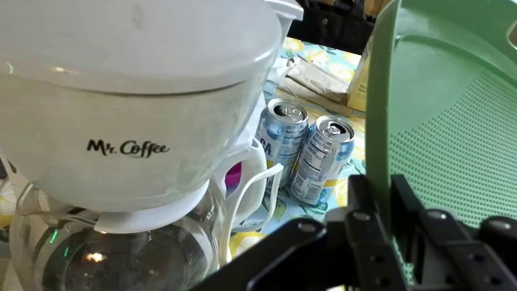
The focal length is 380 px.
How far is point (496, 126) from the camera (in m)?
0.251
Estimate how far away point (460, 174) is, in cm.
22.1
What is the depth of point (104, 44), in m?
0.143
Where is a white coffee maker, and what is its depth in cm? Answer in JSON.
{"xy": [125, 48], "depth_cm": 14.5}
